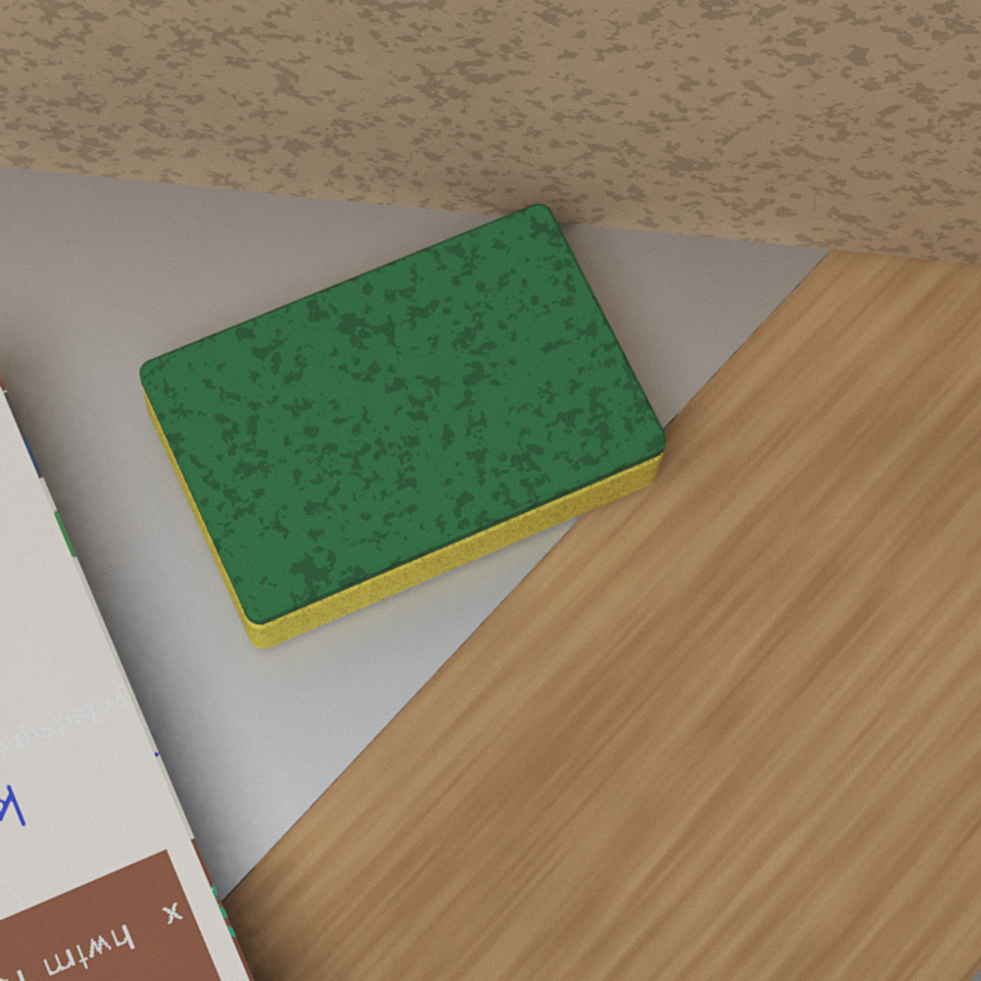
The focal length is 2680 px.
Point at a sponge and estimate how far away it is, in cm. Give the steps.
Pixel: (401, 424)
Opposite edges: (192, 510), (612, 331)
Size in the image = sqrt((612 - 192)^2 + (510 - 331)^2) = 457 px
Real size: about 10.8 cm
Depth = focal length * real size / size in the image = 2680 * 10.8 / 457 = 63.3 cm
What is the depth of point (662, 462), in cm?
65.8
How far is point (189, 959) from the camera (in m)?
0.578
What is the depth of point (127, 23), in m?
0.599
